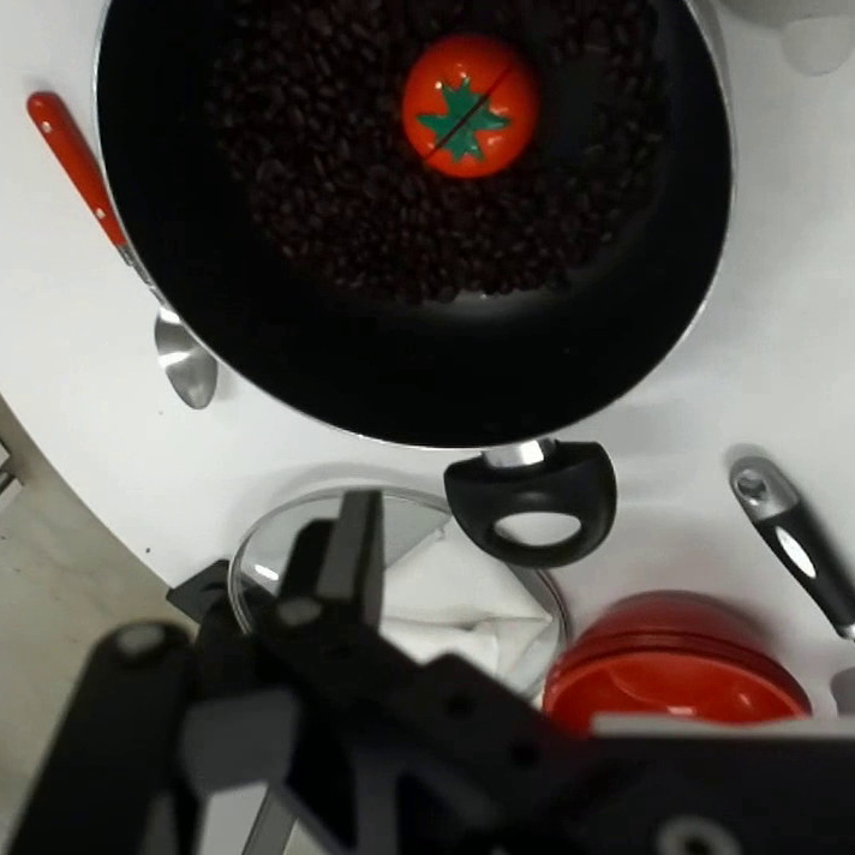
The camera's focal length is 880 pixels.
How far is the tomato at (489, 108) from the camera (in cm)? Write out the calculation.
Actual size ≈ 5.9 cm
Edge pixels: (404, 98), (537, 114)
Size in pixels = √((537 − 404)² + (114 − 98)²) = 134 px
Distance from the camera = focal length × actual size / size in pixels = 880 × 5.9 / 134 = 38.7 cm
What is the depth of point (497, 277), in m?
0.464
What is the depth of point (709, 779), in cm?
8.9
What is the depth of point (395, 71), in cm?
40.8
